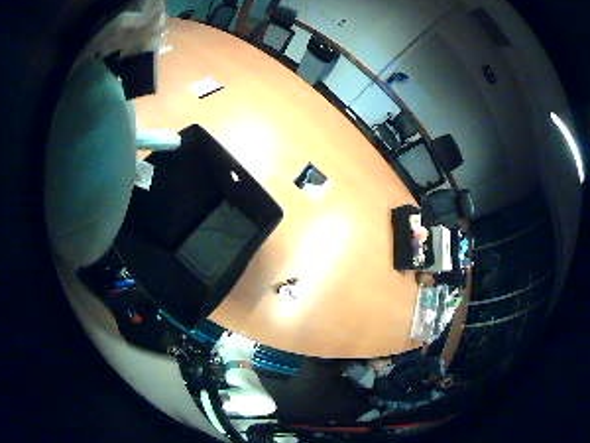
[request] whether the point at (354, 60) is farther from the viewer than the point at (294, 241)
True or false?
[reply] true
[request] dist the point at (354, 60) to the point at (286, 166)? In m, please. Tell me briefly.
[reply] It comes to 2.480 metres.
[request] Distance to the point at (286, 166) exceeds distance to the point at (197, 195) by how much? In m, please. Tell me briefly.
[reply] Around 0.239 metres deeper.
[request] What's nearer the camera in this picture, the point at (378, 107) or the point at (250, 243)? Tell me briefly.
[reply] The point at (250, 243).
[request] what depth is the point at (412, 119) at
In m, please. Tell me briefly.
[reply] Somewhere near 1.539 metres.
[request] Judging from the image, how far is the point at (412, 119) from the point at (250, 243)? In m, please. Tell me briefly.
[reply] The distance is about 2.848 metres.
